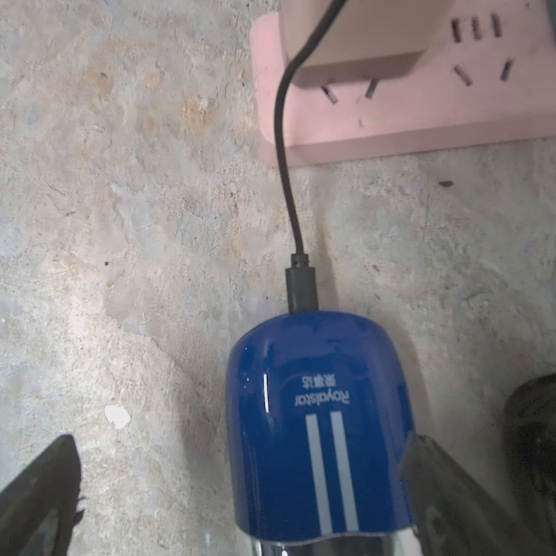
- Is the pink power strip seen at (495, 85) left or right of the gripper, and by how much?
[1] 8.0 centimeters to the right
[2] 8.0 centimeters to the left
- [1]
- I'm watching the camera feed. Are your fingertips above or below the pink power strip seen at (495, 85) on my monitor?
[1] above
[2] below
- [2]
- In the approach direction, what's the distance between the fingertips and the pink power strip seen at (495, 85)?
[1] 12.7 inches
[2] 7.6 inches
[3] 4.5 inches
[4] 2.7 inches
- [4]
